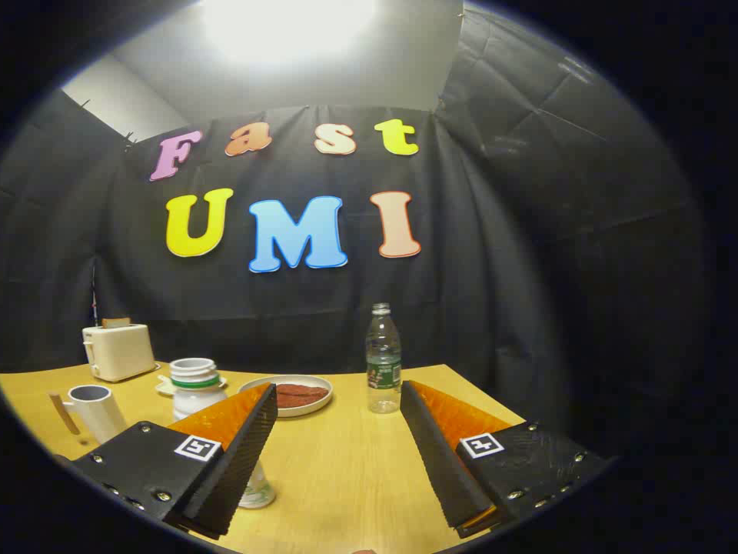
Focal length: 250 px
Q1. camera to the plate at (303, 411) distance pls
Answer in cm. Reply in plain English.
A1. Estimated at 33.5cm.

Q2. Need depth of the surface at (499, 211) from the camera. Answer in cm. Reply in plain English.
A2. 75.7cm.

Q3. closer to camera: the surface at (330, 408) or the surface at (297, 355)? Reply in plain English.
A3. Going with the surface at (330, 408).

